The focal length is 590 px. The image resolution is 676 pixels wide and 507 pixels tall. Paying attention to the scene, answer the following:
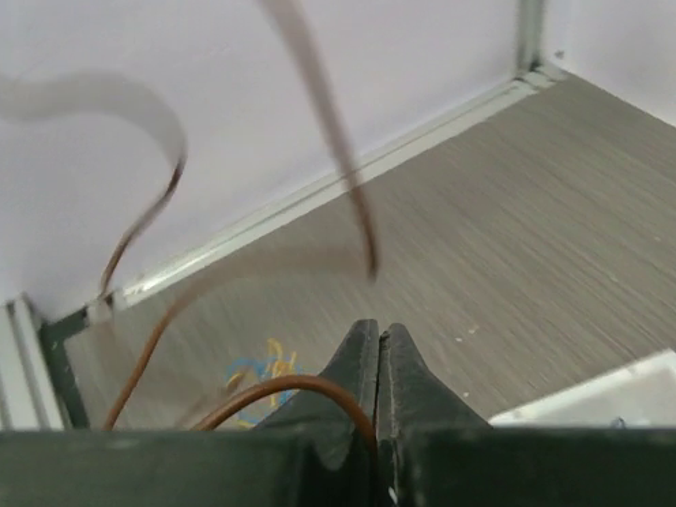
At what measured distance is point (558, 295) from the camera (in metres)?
0.54

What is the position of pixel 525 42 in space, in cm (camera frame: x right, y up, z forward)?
(26.7, 29.9, 82.1)

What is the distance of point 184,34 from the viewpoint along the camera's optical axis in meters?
0.60

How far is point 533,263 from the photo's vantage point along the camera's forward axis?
1.875 ft

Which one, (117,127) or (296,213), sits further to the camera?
(296,213)

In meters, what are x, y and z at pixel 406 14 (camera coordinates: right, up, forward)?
(0.084, 0.289, 0.711)

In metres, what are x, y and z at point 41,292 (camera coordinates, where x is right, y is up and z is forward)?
(-0.328, -0.044, 0.683)

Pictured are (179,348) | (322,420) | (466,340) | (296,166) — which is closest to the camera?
(322,420)

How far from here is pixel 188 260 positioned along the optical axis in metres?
0.68

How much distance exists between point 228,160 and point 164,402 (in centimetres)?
29.4

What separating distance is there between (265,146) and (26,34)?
269mm

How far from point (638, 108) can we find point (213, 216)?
1.785ft

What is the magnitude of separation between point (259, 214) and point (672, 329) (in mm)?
472

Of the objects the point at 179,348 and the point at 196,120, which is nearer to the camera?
the point at 179,348

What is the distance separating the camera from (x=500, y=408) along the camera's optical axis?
0.47 m

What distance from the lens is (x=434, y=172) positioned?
69.3cm

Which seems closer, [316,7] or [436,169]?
[316,7]

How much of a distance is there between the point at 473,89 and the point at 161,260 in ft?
1.60

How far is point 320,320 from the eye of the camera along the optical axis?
0.57 m

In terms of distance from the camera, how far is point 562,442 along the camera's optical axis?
0.03 metres

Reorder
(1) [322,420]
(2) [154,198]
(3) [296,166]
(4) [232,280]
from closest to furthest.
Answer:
(1) [322,420], (4) [232,280], (2) [154,198], (3) [296,166]

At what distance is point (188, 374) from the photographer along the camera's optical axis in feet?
1.85

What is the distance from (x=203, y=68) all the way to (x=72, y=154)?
15.7 centimetres
